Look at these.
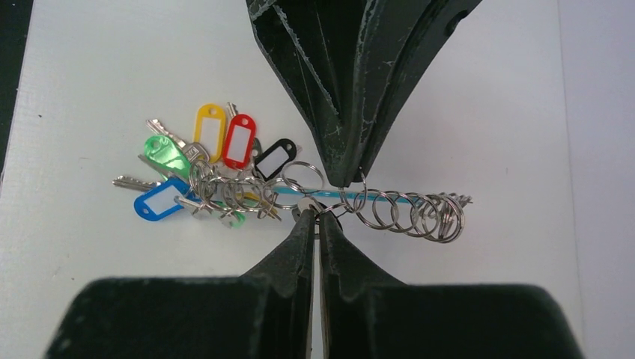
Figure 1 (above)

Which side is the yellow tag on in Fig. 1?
left
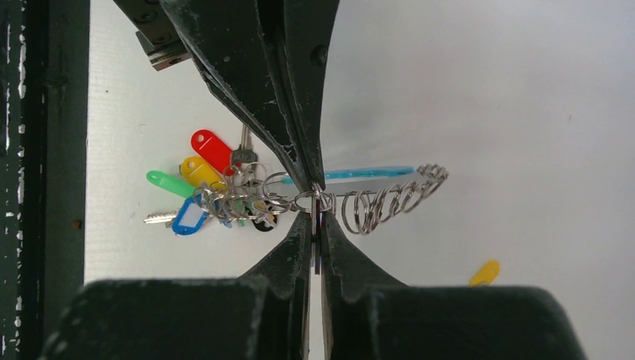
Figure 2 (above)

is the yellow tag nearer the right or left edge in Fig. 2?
left
